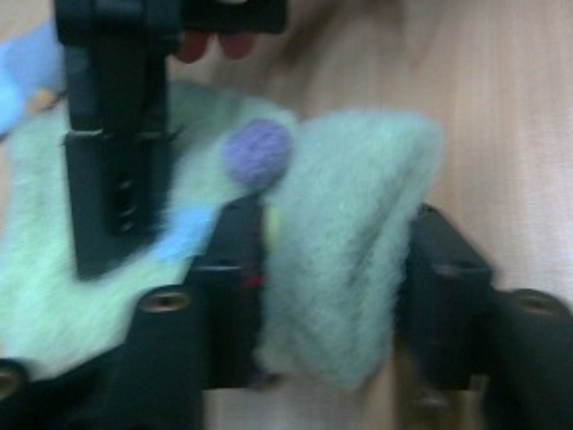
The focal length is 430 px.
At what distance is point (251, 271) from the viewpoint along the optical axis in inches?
3.02

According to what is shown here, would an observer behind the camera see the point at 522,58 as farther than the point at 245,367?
Yes

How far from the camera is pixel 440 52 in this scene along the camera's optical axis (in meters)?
0.137

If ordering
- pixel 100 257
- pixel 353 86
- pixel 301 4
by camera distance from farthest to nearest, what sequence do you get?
pixel 301 4, pixel 353 86, pixel 100 257

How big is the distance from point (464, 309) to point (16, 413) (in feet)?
0.212

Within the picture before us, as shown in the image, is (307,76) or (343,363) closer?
(343,363)

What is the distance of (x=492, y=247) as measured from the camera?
0.104 m

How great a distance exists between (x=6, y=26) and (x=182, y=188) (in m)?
0.292

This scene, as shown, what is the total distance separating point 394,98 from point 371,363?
86mm

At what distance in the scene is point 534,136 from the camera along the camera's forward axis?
0.112 meters

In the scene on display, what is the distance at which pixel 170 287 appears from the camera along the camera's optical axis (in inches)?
2.81

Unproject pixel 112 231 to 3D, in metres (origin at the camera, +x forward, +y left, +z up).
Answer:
(0.094, 0.038, -0.004)

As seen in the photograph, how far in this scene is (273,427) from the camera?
105mm

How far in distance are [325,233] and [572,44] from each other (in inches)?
3.77

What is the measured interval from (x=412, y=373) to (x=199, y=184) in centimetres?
6.6

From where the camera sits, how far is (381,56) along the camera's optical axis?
0.482 ft

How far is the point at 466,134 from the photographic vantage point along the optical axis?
121 millimetres

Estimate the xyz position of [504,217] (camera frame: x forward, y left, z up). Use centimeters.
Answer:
(10.6, -5.4, -0.1)

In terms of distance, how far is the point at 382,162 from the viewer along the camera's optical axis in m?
0.086

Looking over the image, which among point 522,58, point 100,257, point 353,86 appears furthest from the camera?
point 353,86

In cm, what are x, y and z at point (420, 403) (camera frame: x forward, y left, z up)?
(9.5, -3.0, -4.2)

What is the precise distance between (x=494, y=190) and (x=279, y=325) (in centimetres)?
6.7

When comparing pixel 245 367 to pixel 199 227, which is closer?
pixel 245 367
